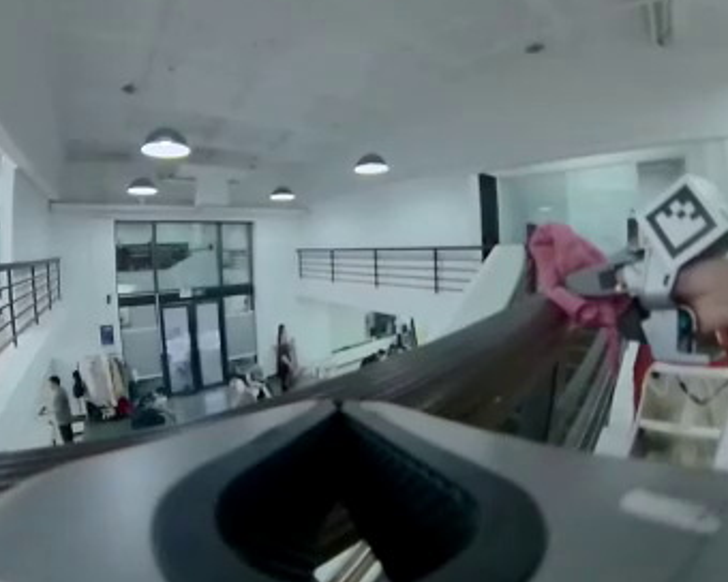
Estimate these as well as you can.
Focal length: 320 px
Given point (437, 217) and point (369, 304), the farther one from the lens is point (369, 304).
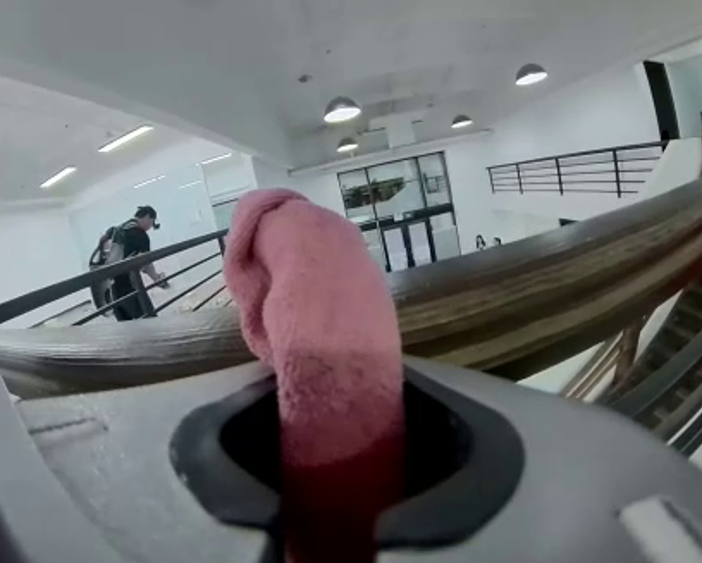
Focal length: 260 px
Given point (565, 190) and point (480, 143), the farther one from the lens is point (480, 143).
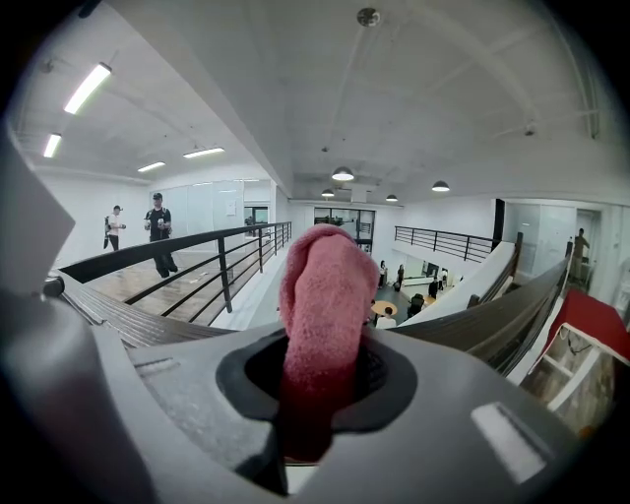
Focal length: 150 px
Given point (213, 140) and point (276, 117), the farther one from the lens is point (213, 140).
